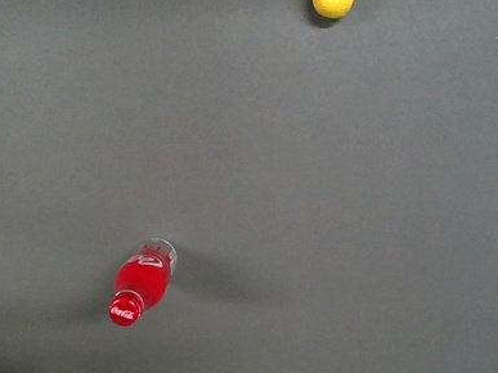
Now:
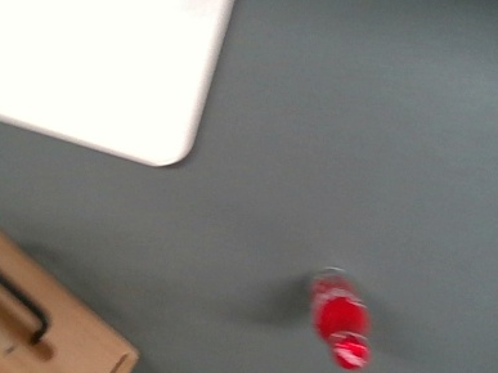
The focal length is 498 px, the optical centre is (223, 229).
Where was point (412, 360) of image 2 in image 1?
[259, 299]
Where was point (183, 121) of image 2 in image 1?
out of view
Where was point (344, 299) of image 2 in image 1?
[138, 262]
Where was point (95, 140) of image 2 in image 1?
out of view
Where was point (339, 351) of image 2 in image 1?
[113, 310]
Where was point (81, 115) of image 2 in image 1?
out of view
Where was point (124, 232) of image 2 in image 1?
out of view
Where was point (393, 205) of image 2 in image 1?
[180, 161]
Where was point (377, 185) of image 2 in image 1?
[159, 148]
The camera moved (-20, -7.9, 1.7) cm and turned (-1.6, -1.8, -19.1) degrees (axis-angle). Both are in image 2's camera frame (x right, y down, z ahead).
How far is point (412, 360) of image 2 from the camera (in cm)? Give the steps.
In image 1: (259, 299)
Lens distortion: small
Without the rotation = (259, 299) rotated by (1.6, 1.8, 19.1) degrees = (252, 296)
Disparity in x = 252 - 412 = -160 px
Pixels from centre = 252 - 223 = 29 px
Depth = (focal length × move right - pixels from centre × move ahead) / disparity = (498 × (-20) - 29 × 1.7) / (-160) = (-9960 - 49.3) / (-160) = -10009.3 / (-160) = 62.6 cm
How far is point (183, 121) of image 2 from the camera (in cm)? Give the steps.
In image 1: out of view, so can't triangulate
Depth ≈ 58.1 cm
